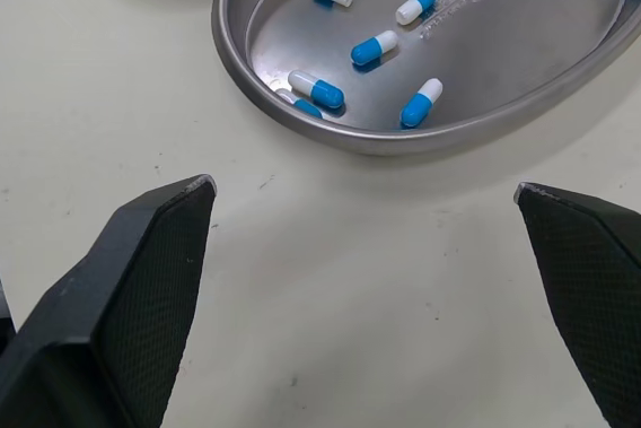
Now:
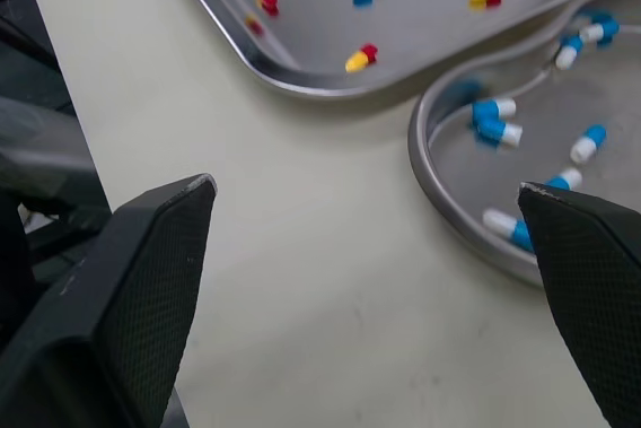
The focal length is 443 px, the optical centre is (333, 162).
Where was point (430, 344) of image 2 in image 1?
[222, 188]
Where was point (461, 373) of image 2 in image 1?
[241, 211]
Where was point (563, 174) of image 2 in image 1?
[381, 35]
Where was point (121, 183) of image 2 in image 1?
out of view
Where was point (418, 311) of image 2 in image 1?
[218, 160]
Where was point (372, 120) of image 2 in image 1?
out of view
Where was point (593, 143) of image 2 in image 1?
[418, 3]
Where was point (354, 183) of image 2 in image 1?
[184, 42]
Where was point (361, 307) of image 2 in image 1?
[168, 156]
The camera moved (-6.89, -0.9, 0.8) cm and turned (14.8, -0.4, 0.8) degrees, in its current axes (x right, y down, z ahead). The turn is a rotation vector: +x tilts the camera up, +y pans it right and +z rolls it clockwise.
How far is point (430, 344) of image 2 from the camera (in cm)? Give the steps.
Same point in image 1: (222, 188)
Lens distortion: small
Without the rotation = (222, 188) rotated by (-14.8, 0.4, -0.8) degrees = (221, 309)
Shift in x = 221 - 430 = -209 px
Pixels from centre = 221 - 333 = -112 px
Depth = (focal length * move right - pixels from centre * move ahead) / shift = (443 * (-6.89) - (-112) * 0.8) / (-209) = (-3052.27 - (-89.6)) / (-209) = -2962.67 / (-209) = 14.2 cm
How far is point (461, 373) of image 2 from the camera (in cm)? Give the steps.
Same point in image 1: (241, 211)
Lens distortion: small
Without the rotation = (241, 211) rotated by (-14.8, 0.4, -0.8) degrees = (240, 334)
Shift in x = 240 - 461 = -221 px
Pixels from centre = 240 - 333 = -93 px
Depth = (focal length * move right - pixels from centre * move ahead) / shift = (443 * (-6.89) - (-93) * 0.8) / (-221) = (-3052.27 - (-74.4)) / (-221) = -2977.87 / (-221) = 13.5 cm
